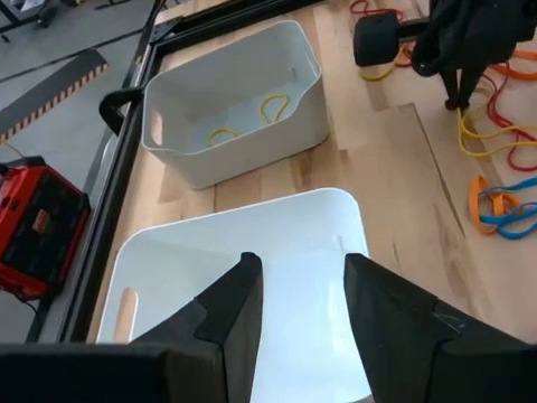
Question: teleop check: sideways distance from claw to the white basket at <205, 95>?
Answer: That's 0.10 m to the left.

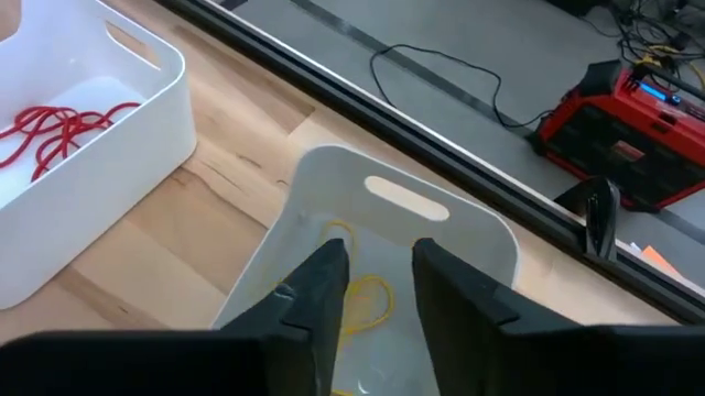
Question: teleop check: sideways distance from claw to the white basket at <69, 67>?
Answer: That's 0.24 m to the left.

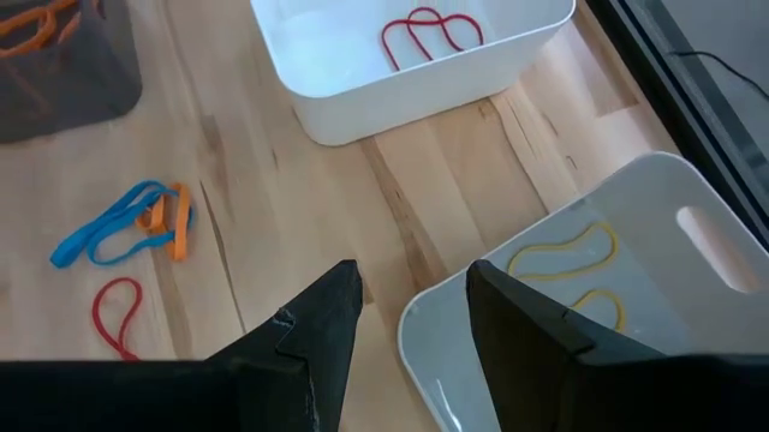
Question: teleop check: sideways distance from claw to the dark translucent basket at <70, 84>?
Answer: That's 0.21 m to the left.

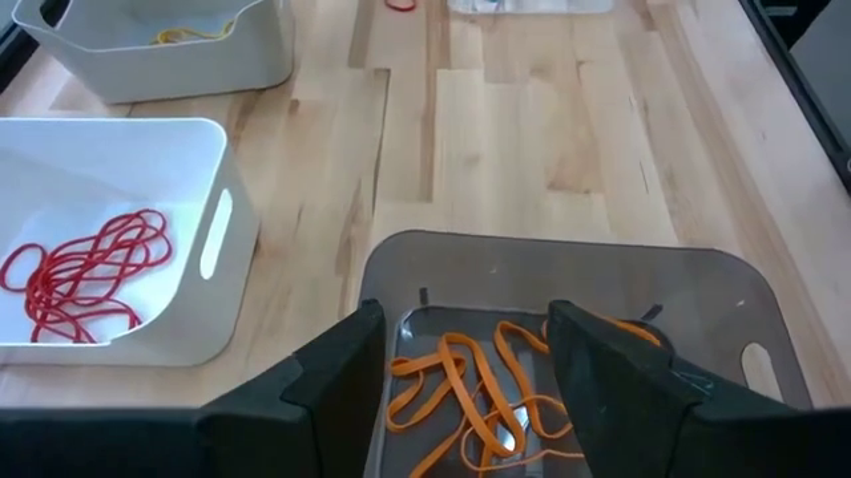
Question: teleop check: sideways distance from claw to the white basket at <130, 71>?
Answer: That's 0.26 m to the left.

